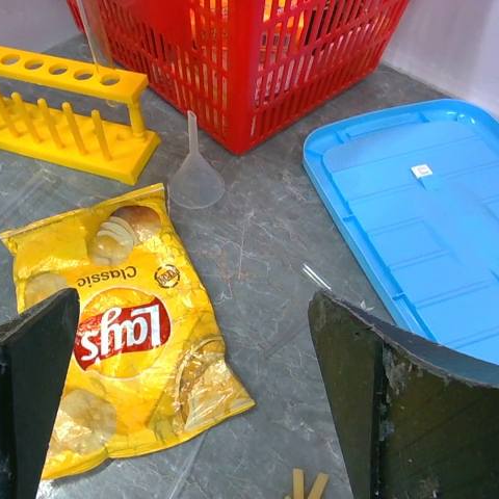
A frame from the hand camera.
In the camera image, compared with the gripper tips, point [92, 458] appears lower.
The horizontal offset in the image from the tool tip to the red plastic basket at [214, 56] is 0.9 inches to the right.
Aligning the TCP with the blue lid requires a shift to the right.
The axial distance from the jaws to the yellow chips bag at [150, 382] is 1.9 inches.
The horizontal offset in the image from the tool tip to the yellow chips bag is 1.4 inches to the left.
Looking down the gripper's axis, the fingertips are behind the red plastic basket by 12.0 inches.
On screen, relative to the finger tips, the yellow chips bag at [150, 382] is lower.
